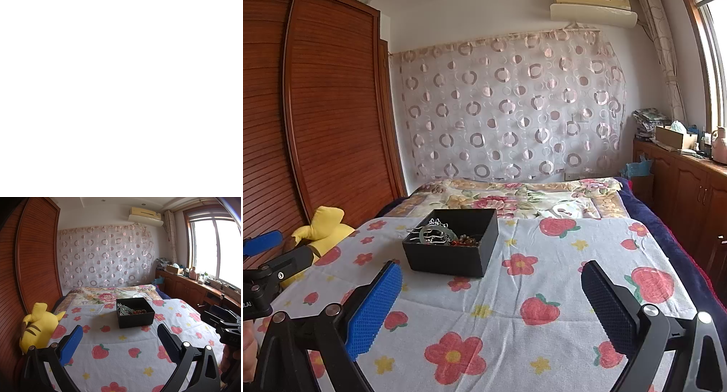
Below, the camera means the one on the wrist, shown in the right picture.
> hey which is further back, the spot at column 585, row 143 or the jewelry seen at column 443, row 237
the spot at column 585, row 143
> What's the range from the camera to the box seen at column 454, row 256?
30.6 cm
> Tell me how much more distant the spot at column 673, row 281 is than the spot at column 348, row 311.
15.4 cm
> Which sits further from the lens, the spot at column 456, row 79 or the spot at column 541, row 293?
the spot at column 456, row 79
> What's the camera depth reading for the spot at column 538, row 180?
219.3 cm
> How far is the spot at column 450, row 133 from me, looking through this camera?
218.6 cm
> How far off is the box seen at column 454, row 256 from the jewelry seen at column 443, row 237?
9.5 cm
